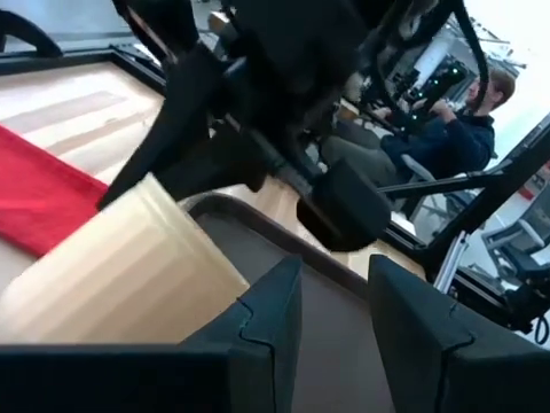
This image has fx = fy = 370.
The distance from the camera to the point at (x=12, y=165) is 0.389 m.
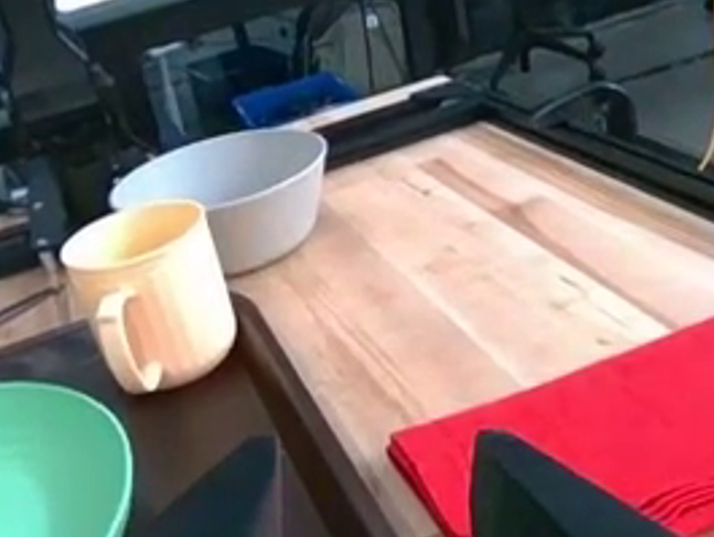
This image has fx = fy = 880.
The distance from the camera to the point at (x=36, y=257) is 0.737 m.
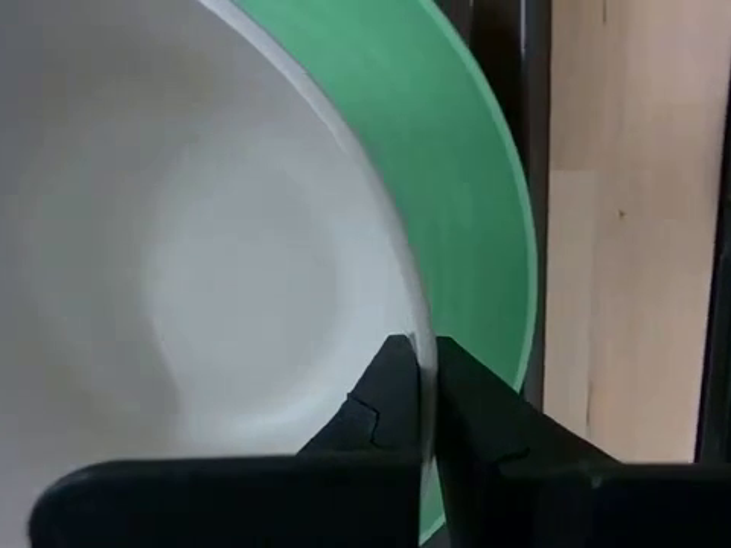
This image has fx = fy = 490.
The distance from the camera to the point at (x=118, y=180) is 0.151 m.
